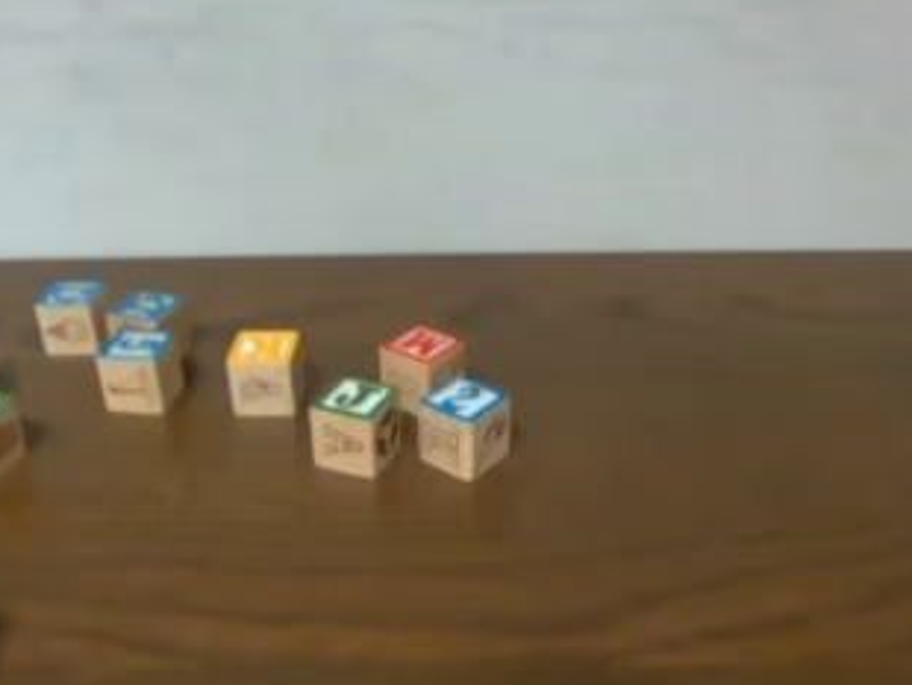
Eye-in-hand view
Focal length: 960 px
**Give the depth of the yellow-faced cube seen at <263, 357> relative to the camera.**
It's roughly 44.4 cm from the lens.

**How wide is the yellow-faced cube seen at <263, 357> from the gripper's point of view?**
Something like 3.4 cm.

